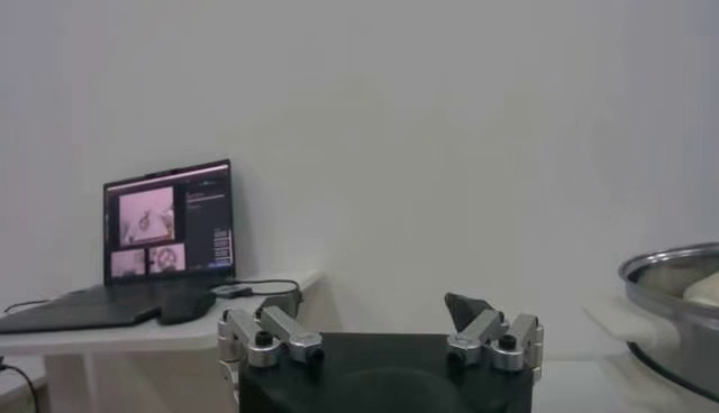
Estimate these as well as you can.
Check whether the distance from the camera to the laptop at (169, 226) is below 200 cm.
Yes

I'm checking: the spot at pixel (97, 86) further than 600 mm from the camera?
Yes

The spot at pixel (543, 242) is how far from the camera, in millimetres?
653

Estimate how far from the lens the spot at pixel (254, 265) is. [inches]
31.7

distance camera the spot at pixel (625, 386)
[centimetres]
34.1

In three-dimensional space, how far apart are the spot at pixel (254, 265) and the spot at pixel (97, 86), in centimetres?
61.5

